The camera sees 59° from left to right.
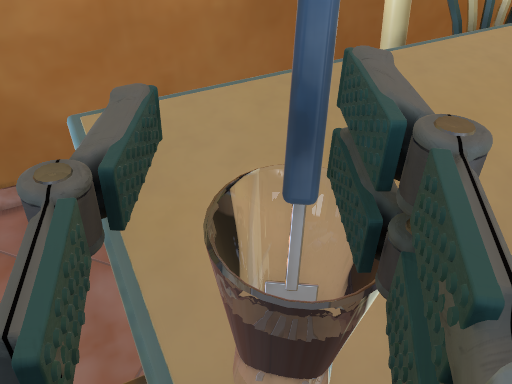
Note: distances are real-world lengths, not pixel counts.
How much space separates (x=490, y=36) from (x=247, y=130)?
0.373 meters

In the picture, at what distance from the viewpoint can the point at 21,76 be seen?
1215 mm

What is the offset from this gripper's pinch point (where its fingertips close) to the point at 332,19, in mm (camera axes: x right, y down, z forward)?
(29, -46, 30)

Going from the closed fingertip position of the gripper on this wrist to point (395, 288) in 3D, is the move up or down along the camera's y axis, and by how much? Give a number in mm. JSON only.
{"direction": "down", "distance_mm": 36}

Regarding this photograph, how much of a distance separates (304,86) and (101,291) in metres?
1.180

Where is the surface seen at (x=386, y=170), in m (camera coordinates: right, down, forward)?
(0.029, -0.005, 0.100)

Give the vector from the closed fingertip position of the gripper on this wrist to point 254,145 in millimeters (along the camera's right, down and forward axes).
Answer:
(1, -25, 260)

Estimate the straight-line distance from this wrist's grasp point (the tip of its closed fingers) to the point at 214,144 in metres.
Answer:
0.263

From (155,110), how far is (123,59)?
127.7 centimetres

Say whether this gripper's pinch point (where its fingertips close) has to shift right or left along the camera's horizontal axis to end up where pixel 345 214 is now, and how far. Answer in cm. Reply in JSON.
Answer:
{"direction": "right", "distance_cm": 2.8}

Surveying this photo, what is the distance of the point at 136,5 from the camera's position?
1.231 metres

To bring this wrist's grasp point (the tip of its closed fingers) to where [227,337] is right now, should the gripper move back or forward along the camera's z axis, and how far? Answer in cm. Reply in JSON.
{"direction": "forward", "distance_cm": 12.6}

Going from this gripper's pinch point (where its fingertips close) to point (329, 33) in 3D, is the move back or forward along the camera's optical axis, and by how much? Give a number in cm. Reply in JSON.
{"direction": "forward", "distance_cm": 3.1}

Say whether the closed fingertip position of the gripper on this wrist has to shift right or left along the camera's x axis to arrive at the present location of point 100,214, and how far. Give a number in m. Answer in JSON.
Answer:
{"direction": "left", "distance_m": 0.036}

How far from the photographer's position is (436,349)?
6.5cm

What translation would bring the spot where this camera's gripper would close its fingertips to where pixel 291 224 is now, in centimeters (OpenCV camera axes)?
(1.7, 2.8, 6.1)

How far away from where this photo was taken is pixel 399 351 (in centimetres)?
8.9

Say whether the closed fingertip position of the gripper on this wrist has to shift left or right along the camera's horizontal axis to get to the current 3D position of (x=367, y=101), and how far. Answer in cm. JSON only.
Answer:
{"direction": "right", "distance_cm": 2.9}

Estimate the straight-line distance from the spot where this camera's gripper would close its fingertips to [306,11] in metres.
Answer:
0.060

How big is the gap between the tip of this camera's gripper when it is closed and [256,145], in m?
0.261
